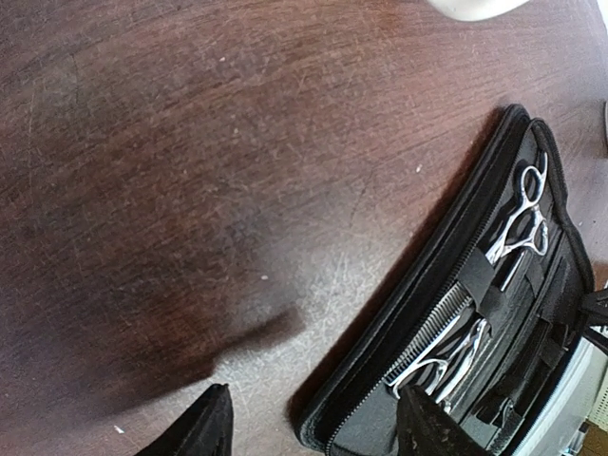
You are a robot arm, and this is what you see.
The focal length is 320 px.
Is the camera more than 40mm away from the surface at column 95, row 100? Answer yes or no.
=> yes
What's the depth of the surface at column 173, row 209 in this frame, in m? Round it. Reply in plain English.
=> In this image, the depth of the surface at column 173, row 209 is roughly 0.09m.
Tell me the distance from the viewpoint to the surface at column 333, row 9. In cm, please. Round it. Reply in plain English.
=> In this image, the depth of the surface at column 333, row 9 is roughly 10cm.
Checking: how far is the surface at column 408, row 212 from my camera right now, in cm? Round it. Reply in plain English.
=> The camera is separated from the surface at column 408, row 212 by 13cm.
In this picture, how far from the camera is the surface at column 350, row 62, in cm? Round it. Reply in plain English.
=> From the viewpoint of this photo, the surface at column 350, row 62 is 11cm away.
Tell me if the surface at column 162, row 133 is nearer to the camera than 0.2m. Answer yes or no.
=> yes
